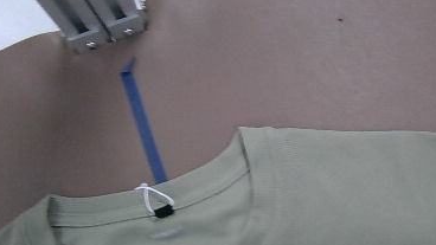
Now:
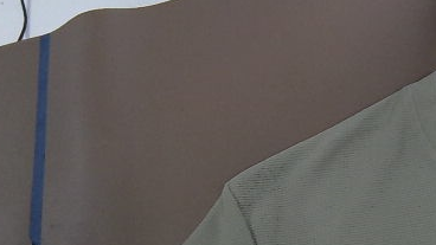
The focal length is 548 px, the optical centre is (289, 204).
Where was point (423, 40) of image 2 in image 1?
[38, 162]
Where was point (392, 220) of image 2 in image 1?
out of view
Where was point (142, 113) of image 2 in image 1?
out of view
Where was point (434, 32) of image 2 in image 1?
[47, 153]
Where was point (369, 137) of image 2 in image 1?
out of view
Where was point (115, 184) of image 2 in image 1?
out of view
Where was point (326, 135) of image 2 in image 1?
out of view
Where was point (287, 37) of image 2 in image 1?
out of view
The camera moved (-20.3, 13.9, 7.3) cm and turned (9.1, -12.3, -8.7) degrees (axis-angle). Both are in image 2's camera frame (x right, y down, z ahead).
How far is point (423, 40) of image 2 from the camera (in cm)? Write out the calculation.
Same point in image 1: (38, 162)
Lens distortion: small
Without the rotation = (38, 162) rotated by (-9.1, 12.3, 8.7) degrees = (172, 223)
Disparity in x = 172 - 423 = -251 px
Pixels from centre = 172 - 289 = -117 px
Depth = (focal length * move right - pixels from centre * move ahead) / disparity = (548 * (-20.3) - (-117) * 7.3) / (-251) = (-11124.4 - (-854.1)) / (-251) = -10270.3 / (-251) = 40.9 cm
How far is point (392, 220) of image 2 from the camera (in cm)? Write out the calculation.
Same point in image 1: out of view, so can't triangulate
Depth by eye: about 35.7 cm
